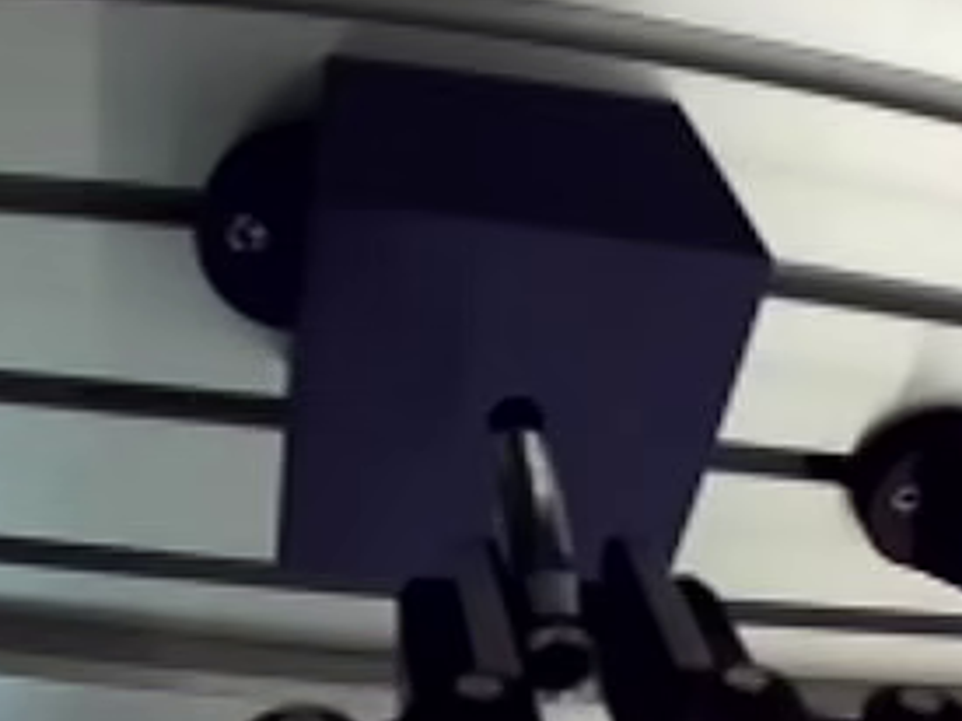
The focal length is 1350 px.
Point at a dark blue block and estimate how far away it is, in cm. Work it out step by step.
Location: (540, 264)
Opposite edges: (301, 316), (736, 364)
Span in the image = √((736 - 301)² + (364 - 316)²) = 438 px
Actual span ≈ 7.4 cm
Distance from the camera = focal length × actual span / span in the image = 1350 × 7.4 / 438 = 22.8 cm
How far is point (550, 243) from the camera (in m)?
0.208
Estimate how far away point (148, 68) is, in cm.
26.1
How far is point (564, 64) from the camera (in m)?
0.260
